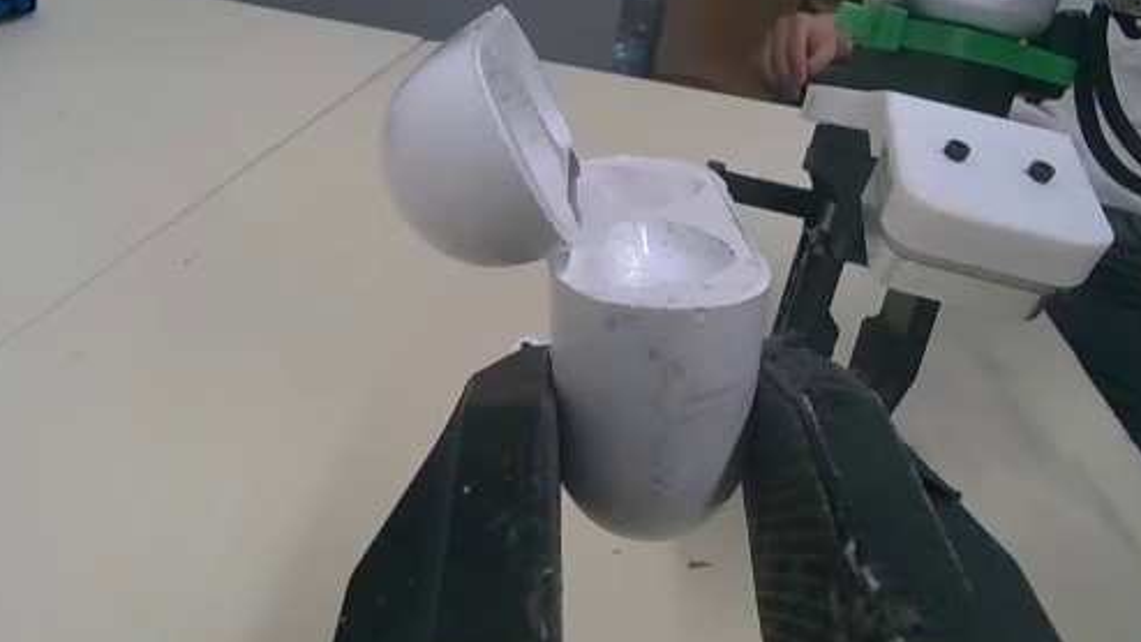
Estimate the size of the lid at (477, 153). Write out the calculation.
Real size ~ 2.1 cm
Edges: (432, 53), (526, 262)
Size in pixels = sqrt((526 - 432)**2 + (262 - 53)**2) = 229 px
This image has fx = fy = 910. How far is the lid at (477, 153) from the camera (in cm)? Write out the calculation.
Distance = focal length * real size / size in pixels = 910 * 2.1 / 229 = 8.3 cm
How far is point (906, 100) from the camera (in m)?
0.220
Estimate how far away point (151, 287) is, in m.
0.324
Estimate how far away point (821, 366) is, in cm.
8.4
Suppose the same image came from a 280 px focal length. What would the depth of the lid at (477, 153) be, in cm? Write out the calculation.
Distance = focal length * real size / size in pixels = 280 * 2.1 / 229 = 2.6 cm
